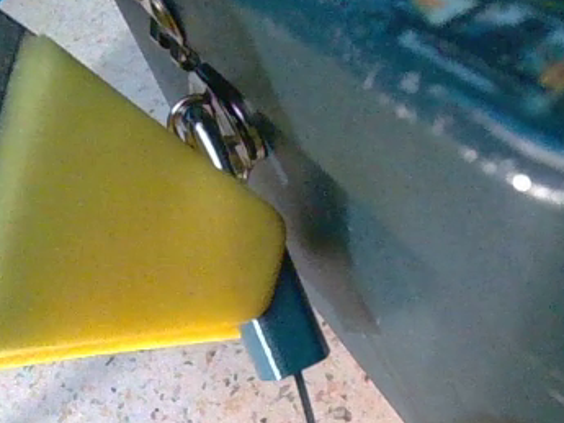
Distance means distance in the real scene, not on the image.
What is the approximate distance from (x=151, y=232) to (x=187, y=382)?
129 mm

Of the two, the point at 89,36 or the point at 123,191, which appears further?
the point at 89,36

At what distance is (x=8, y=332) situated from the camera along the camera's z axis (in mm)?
68

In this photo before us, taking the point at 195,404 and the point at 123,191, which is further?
the point at 195,404

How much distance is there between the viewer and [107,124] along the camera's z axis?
0.073 m

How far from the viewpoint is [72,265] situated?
0.071 metres

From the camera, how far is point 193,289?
0.079m

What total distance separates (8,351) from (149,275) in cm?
1.7

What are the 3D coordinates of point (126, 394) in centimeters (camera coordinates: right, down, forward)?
(-5.1, 6.0, 20.7)

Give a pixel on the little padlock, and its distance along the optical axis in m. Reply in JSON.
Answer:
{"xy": [283, 340], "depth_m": 0.086}

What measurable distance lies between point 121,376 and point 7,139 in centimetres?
16.0

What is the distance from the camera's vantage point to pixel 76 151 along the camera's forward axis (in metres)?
0.071

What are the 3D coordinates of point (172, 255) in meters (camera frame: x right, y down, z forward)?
(-0.013, 0.005, 0.077)

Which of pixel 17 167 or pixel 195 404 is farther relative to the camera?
pixel 195 404

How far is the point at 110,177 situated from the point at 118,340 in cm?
1.9

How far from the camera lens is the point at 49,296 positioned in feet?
0.230

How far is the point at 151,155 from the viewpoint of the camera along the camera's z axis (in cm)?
7.6

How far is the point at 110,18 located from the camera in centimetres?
40.9
